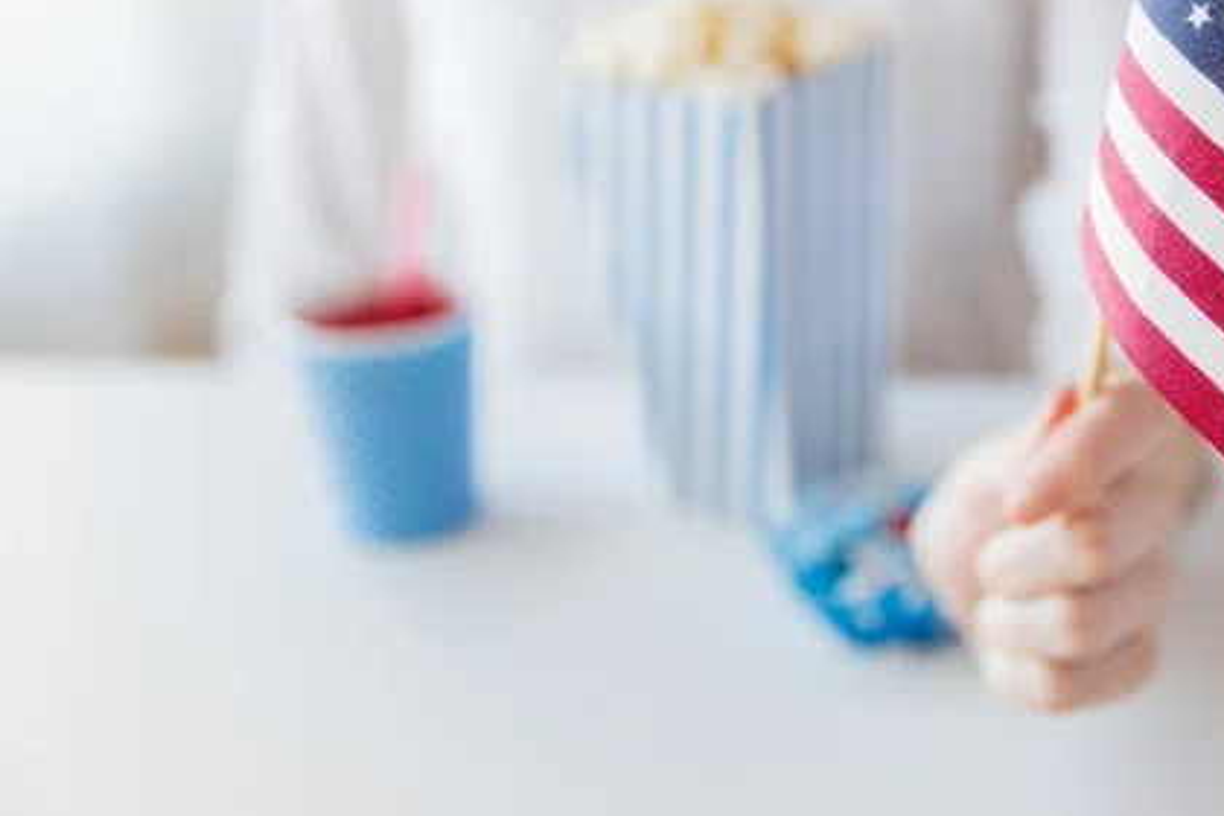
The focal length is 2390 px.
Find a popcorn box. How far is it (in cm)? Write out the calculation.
Location: (747, 272)
Edges: (730, 74), (770, 523)
Size in the image = √((770 − 730)² + (523 − 74)²) = 451 px
Physical size ≈ 16.2 cm
Depth = focal length × physical size ÷ size in the image = 2390 × 16.2 ÷ 451 = 85.8 cm
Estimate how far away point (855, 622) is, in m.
0.785
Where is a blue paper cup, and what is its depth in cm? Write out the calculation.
Location: (394, 415)
Edges: (371, 298), (418, 540)
Size in the image = √((418 − 371)² + (540 − 298)²) = 247 px
Physical size ≈ 8.8 cm
Depth = focal length × physical size ÷ size in the image = 2390 × 8.8 ÷ 247 = 85.1 cm
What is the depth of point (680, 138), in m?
0.823
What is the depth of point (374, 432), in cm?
85.1
